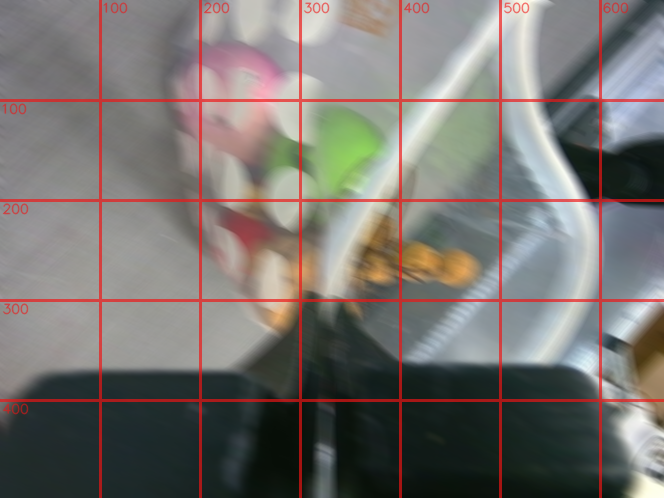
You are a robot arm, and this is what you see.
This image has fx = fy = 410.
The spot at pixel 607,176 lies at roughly 41 cm from the camera.
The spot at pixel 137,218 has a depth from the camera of 30 cm.
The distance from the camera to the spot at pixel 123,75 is 27 cm.
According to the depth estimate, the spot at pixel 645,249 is 73 cm from the camera.
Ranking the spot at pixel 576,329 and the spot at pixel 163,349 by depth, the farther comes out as the spot at pixel 576,329.
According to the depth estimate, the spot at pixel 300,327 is 11 cm from the camera.
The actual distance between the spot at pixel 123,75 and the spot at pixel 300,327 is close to 25 cm.
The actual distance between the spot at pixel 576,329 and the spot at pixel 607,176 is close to 40 cm.
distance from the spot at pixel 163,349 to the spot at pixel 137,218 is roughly 12 cm
